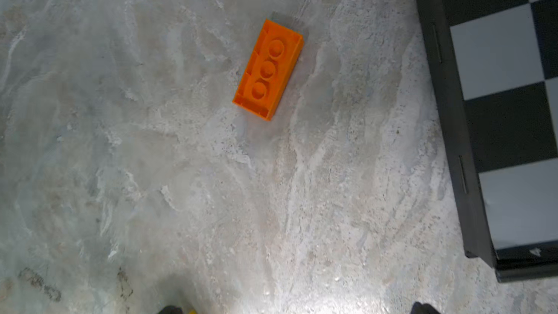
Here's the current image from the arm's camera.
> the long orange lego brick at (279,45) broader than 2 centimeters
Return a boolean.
True
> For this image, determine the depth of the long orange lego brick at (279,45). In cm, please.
18.8 centimeters.
